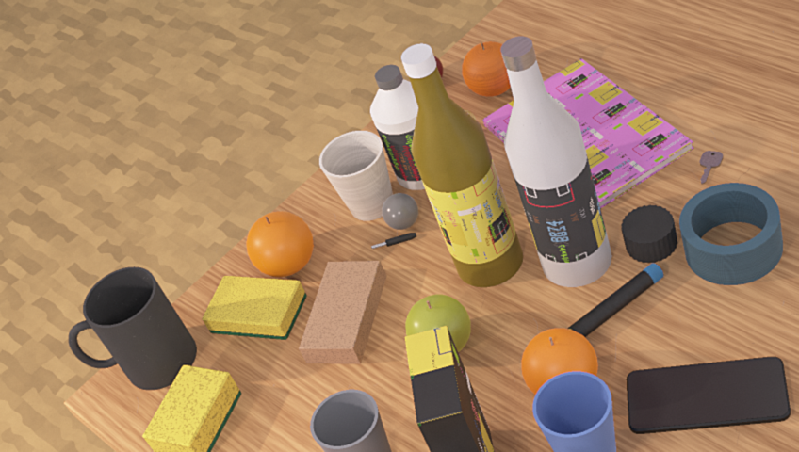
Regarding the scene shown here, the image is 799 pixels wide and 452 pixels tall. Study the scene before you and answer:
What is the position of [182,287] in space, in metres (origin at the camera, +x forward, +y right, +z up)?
(2.551, -0.435, -0.124)

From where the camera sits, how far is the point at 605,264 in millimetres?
1351

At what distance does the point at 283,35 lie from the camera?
3.060 metres

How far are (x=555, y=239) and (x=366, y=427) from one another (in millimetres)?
272

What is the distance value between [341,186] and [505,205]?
0.220 meters

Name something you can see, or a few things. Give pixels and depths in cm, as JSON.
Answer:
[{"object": "box", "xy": [343, 313], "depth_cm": 138.6}, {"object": "cap", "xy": [649, 234], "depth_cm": 133.4}]

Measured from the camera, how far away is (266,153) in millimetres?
2769

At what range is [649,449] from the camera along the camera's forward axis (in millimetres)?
1193

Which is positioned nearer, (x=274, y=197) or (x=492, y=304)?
(x=492, y=304)

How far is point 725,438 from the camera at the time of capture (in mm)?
1178

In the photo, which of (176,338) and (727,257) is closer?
(727,257)

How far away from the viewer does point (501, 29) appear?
1.697m

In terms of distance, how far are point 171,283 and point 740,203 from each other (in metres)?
1.489

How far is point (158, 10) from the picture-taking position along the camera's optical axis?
3.298 metres

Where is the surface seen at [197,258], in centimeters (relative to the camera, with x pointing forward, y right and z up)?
(259.8, -41.2, -6.6)

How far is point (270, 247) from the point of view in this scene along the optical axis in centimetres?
144.1

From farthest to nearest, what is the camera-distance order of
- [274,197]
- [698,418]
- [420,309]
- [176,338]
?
1. [274,197]
2. [176,338]
3. [420,309]
4. [698,418]

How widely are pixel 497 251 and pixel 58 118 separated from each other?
1989 mm
